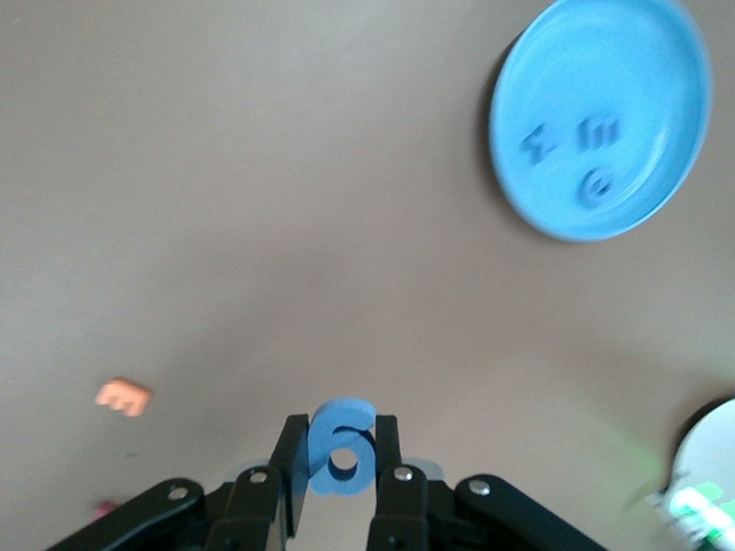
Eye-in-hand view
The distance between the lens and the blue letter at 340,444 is 145 mm.
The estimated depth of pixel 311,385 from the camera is 391 mm.
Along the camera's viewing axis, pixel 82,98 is 303 mm out.
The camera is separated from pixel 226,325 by 363 mm.
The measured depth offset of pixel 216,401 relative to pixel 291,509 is 252 mm.
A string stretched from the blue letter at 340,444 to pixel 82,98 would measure 304 mm.
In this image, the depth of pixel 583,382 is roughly 453 mm.
